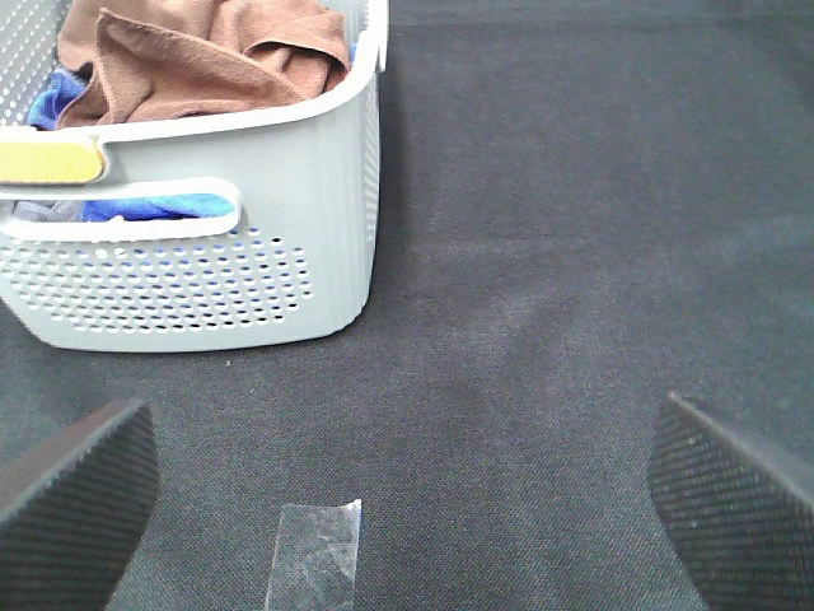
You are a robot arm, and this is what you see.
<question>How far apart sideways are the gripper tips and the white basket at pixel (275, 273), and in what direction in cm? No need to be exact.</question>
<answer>7cm left</answer>
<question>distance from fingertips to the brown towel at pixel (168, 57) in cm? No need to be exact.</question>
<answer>40cm</answer>
